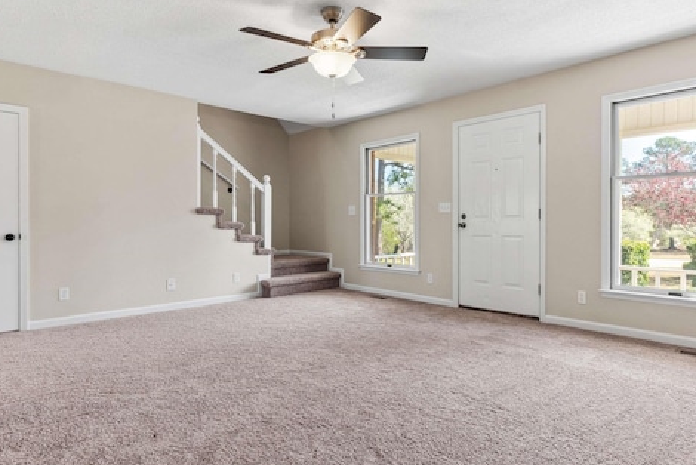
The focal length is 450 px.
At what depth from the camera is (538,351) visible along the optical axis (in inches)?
136

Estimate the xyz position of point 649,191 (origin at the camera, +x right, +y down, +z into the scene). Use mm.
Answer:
(2615, -353, 3794)

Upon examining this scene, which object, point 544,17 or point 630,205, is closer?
point 544,17

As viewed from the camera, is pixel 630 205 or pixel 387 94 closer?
pixel 630 205

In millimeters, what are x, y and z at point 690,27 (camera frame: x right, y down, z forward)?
(2586, -1545, 3280)

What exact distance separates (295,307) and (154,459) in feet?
10.9

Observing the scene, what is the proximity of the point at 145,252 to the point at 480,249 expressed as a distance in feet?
12.2

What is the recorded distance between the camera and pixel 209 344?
3.73m

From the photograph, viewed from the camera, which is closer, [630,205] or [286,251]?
[630,205]

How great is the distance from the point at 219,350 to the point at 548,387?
7.86 ft

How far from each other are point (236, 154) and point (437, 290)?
12.3 feet

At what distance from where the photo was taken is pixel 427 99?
17.6ft

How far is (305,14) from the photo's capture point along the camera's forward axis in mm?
3101

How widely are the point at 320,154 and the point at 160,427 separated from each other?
5268 millimetres

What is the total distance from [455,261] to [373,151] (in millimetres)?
2073

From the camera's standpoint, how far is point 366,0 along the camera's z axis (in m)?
2.92

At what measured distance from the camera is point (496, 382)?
2.79 metres

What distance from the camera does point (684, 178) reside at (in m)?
3.58

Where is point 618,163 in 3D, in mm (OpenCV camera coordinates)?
(2441, -621, 3952)

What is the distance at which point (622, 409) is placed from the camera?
2383 mm

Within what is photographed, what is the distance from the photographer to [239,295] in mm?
5781

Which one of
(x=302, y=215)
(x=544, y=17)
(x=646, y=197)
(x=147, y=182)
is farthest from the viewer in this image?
(x=302, y=215)

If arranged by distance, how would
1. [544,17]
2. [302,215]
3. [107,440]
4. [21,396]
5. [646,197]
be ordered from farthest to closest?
[302,215], [646,197], [544,17], [21,396], [107,440]
